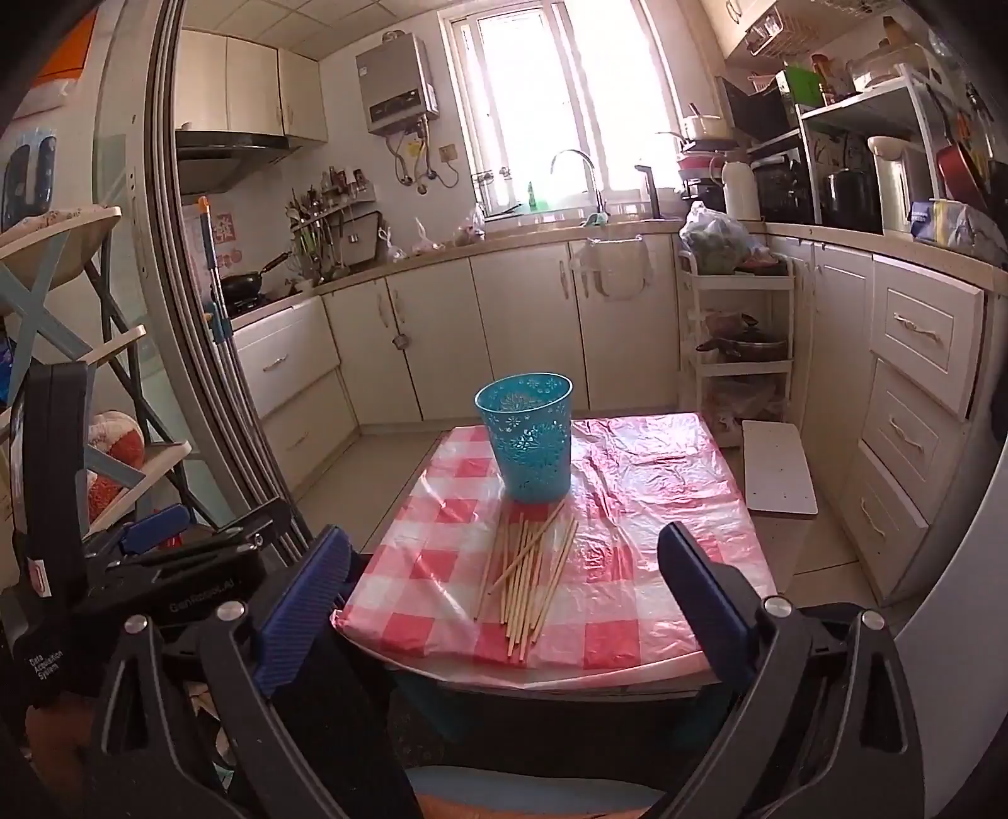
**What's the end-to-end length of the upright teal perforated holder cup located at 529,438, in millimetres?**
Roughly 195 mm at its longest.

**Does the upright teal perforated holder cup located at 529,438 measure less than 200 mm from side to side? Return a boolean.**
true

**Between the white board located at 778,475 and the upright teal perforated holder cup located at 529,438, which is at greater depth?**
The white board is farther.

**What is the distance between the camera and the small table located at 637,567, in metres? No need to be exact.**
0.41 m from the camera.

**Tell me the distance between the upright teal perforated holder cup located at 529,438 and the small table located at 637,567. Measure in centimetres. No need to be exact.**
It comes to 21 cm.

